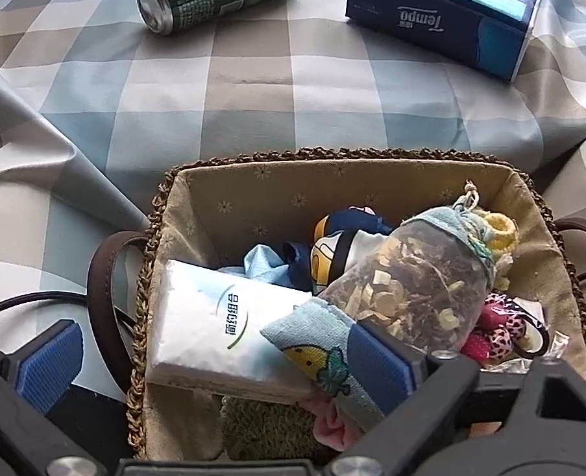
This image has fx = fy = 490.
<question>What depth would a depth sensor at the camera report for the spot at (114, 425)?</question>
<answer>19.7 centimetres</answer>
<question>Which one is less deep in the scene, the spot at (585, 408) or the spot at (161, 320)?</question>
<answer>the spot at (585, 408)</answer>
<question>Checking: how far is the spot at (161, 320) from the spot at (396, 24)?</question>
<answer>31.4 centimetres</answer>
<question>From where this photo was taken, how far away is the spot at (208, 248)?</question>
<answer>29.5 centimetres</answer>
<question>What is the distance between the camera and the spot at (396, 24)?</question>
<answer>37.5 centimetres</answer>
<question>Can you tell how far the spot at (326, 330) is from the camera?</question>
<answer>19.4 centimetres</answer>
